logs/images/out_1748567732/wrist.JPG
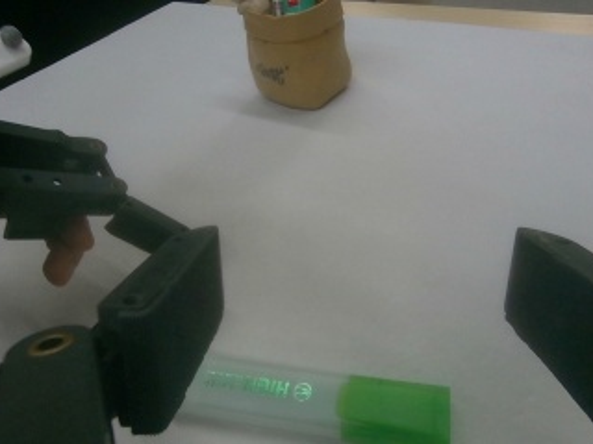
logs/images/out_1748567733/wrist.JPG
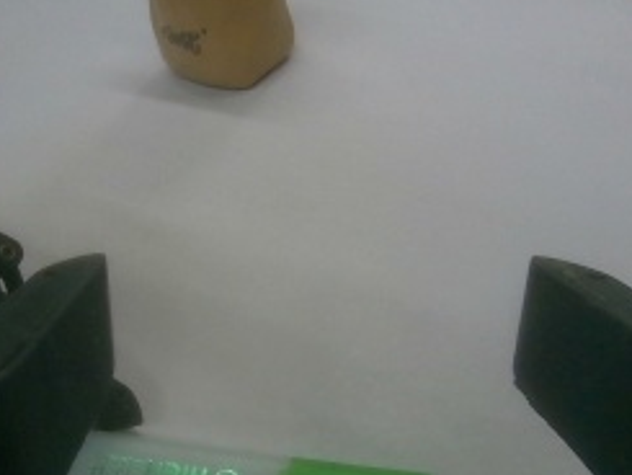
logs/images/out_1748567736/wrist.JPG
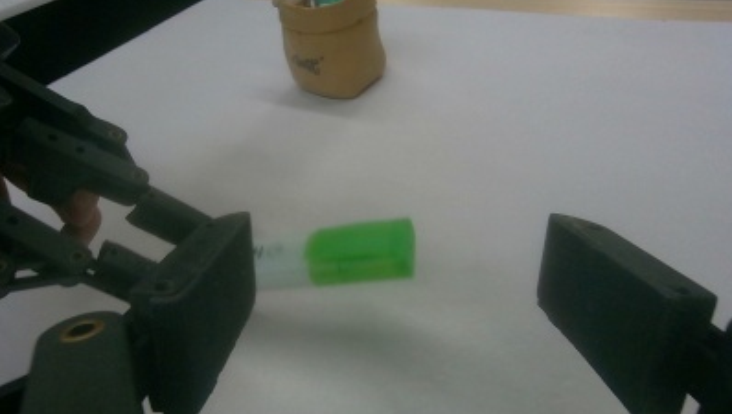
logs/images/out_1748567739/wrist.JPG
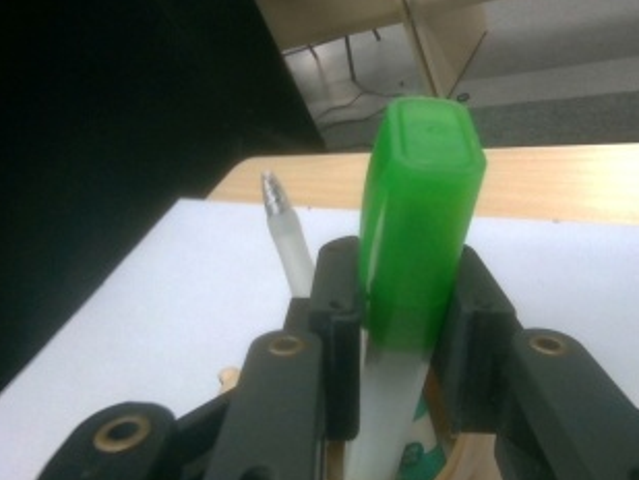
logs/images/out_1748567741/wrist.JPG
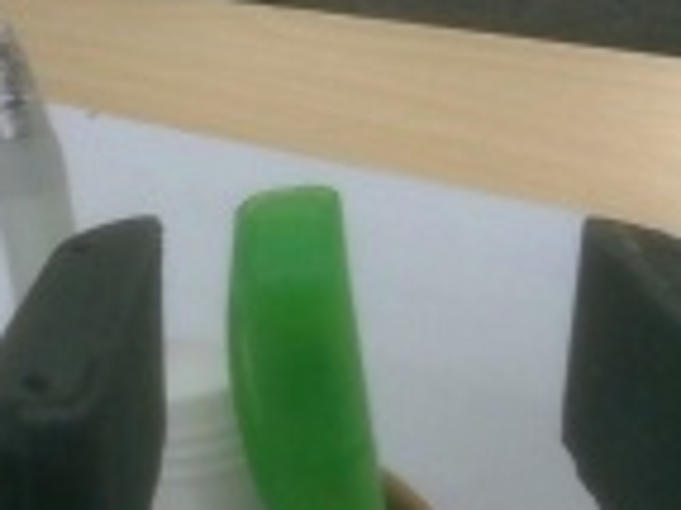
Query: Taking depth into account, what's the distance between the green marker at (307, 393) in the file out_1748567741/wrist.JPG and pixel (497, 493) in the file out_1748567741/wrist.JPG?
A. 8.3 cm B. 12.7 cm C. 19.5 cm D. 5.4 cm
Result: B. 12.7 cm
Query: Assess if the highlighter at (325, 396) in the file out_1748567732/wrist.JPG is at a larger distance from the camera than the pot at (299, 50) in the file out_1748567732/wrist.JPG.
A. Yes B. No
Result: B. No
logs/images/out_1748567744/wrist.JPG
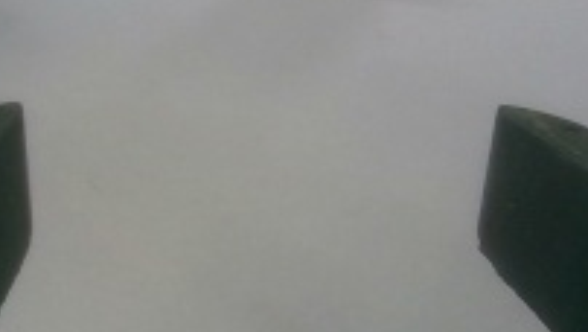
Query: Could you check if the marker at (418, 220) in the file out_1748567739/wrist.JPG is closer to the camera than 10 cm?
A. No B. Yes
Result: B. Yes
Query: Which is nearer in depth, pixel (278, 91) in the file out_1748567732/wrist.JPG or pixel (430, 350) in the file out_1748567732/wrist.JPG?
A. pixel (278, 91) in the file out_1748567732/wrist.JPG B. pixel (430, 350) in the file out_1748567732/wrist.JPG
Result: B. pixel (430, 350) in the file out_1748567732/wrist.JPG
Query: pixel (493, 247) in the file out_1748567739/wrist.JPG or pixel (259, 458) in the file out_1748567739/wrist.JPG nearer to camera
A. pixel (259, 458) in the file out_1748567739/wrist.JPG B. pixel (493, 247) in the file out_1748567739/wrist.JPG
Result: A. pixel (259, 458) in the file out_1748567739/wrist.JPG
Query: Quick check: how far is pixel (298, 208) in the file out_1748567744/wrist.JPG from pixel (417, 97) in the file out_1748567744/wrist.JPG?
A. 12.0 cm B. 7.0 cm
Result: B. 7.0 cm
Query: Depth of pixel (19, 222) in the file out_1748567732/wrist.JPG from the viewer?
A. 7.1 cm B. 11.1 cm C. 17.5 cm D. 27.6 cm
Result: C. 17.5 cm
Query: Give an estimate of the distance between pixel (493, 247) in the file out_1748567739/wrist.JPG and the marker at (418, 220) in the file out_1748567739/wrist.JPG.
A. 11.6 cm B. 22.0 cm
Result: B. 22.0 cm
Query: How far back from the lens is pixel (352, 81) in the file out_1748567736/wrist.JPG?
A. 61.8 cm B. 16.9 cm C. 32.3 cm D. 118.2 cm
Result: C. 32.3 cm
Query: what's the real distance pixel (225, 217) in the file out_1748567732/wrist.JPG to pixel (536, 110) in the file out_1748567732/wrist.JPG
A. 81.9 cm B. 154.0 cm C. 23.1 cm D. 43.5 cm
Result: C. 23.1 cm
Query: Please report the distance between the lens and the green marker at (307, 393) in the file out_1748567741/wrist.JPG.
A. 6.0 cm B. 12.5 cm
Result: B. 12.5 cm
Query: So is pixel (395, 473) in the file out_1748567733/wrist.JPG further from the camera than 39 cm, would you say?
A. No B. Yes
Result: A. No
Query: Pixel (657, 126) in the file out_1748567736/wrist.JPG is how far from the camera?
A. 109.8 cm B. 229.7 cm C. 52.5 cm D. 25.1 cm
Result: D. 25.1 cm
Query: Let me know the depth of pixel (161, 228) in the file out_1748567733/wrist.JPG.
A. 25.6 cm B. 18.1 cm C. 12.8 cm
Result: A. 25.6 cm
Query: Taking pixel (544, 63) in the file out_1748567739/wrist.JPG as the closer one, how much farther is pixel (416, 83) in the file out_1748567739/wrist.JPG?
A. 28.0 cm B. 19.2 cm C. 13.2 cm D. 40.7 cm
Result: A. 28.0 cm
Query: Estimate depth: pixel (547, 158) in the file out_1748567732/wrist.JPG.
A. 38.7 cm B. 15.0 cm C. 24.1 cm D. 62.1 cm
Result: C. 24.1 cm
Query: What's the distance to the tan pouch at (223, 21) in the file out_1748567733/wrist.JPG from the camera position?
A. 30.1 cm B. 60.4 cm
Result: A. 30.1 cm
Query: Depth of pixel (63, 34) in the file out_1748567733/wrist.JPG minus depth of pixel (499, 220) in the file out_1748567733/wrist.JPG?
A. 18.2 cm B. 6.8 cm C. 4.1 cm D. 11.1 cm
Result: A. 18.2 cm
